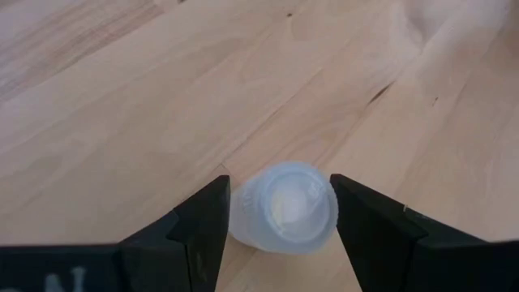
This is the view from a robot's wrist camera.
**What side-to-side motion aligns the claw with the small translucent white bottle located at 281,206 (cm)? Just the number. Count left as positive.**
0.3

